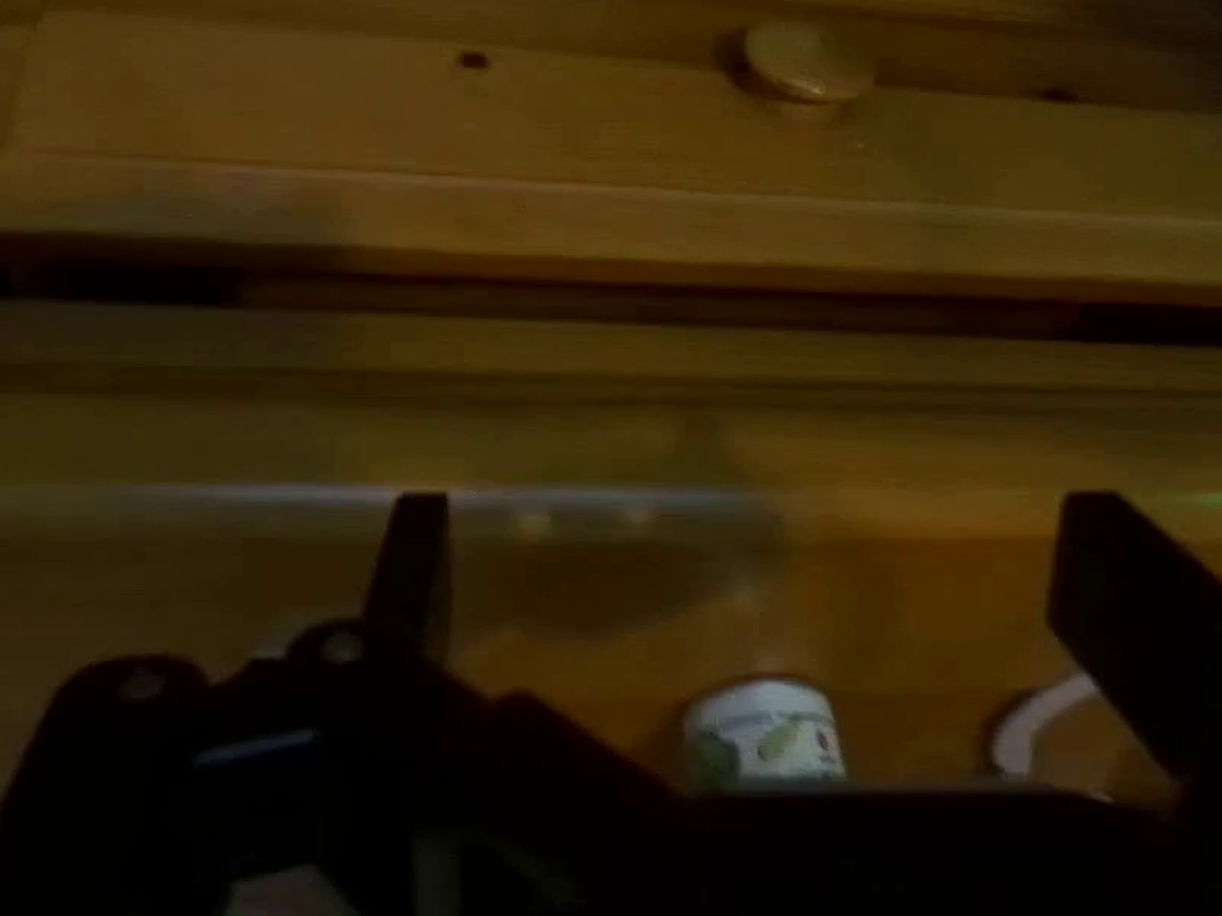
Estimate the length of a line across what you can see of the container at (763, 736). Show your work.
True size ≈ 4.2 cm
Edges: (681, 740), (837, 726)
Apparent size = √((837 − 681)² + (740 − 726)²) = 157 px
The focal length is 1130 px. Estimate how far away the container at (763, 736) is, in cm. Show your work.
Distance = focal length × true size / apparent size = 1130 × 4.2 / 157 = 30.2 cm
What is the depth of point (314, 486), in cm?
22.9
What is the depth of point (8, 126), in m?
0.33
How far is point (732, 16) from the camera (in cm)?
43.6
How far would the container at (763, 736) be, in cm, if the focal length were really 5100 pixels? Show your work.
Distance = focal length × true size / apparent size = 5100 × 4.2 / 157 = 136.4 cm
